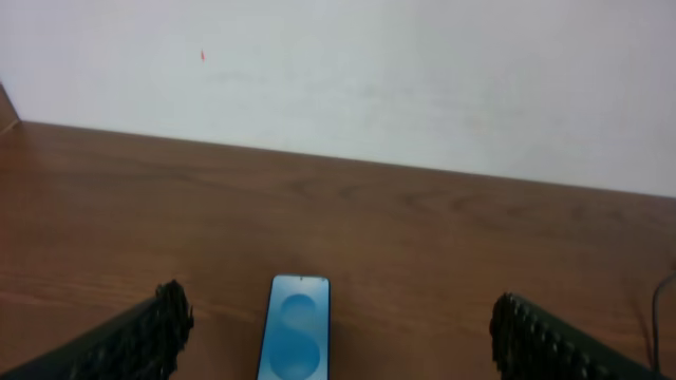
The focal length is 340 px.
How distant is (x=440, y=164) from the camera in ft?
2.267

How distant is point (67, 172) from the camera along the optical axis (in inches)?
21.45

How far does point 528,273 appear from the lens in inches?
20.19

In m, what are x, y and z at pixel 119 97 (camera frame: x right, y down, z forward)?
(-0.390, -0.164, 0.602)

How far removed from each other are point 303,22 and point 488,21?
0.281 meters

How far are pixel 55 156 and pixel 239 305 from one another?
43.4cm

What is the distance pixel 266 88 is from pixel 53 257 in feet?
1.263

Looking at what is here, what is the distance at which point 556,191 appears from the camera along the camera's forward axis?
69.1 centimetres

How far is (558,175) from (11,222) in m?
0.936

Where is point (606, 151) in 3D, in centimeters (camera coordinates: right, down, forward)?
(52.5, -7.7, 67.0)

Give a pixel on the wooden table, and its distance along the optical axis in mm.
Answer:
(424, 243), 530 mm

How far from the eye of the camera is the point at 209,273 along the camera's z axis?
442 mm

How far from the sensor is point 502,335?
0.097 metres

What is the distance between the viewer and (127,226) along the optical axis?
0.482 m

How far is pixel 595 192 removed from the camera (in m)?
0.708

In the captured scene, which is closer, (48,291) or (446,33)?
(48,291)

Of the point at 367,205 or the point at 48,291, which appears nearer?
the point at 48,291
